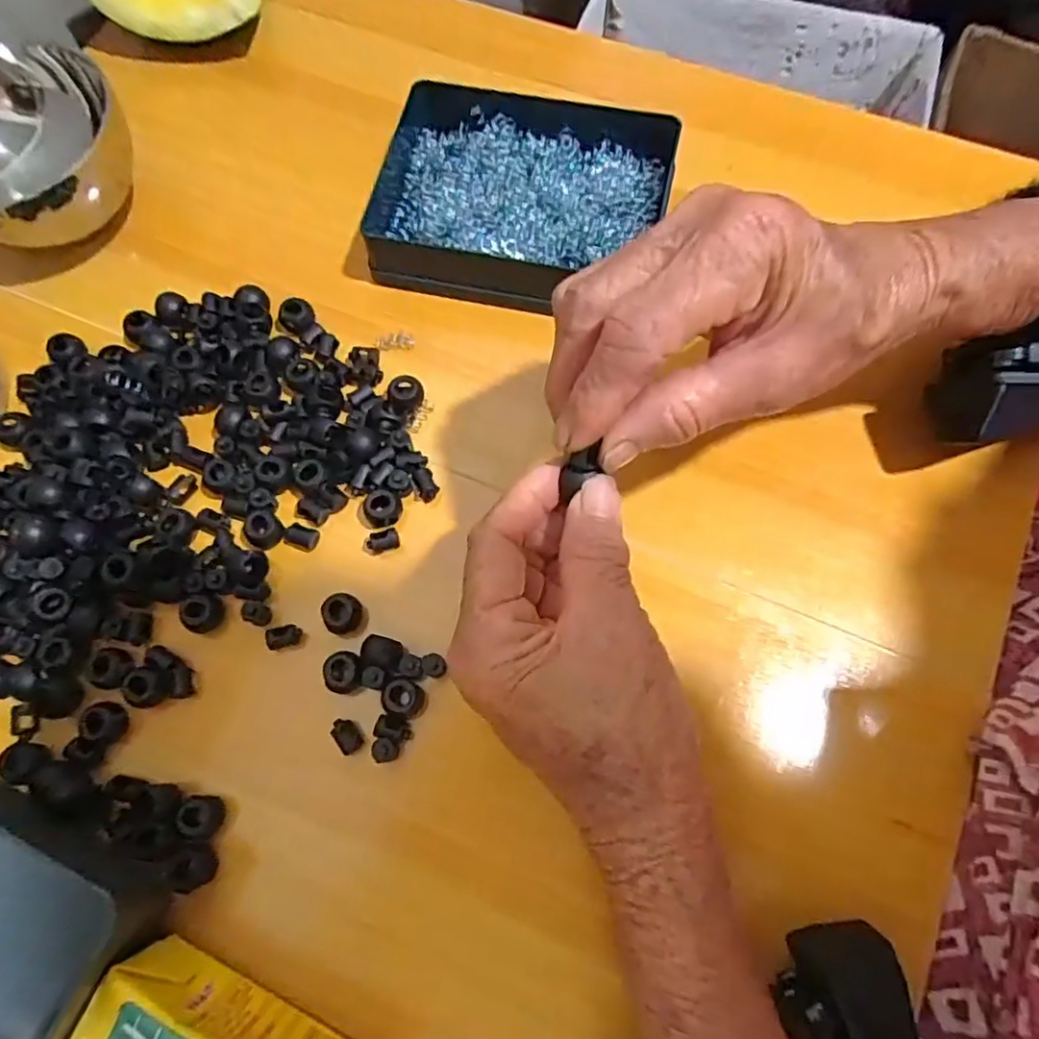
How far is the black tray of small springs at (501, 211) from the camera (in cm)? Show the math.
Opposite edges: (377, 175), (662, 217)
Physical size ≈ 15.3 cm
Size in the image = sqrt((662 - 377)^2 + (217 - 175)^2) = 288 px
Focal length ≈ 620 px
Distance from the camera = focal length * physical size / size in the image = 620 * 15.3 / 288 = 32.9 cm
